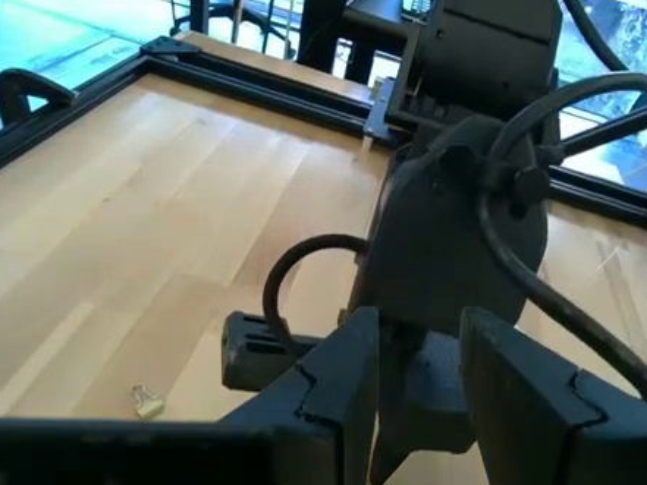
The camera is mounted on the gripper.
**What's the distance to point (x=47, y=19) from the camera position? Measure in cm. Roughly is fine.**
approx. 266 cm

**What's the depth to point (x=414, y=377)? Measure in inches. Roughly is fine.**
approx. 7 in

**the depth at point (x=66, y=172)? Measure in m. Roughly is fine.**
approx. 0.47 m

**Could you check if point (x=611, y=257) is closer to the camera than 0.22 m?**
no

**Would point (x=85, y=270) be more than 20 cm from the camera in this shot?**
yes

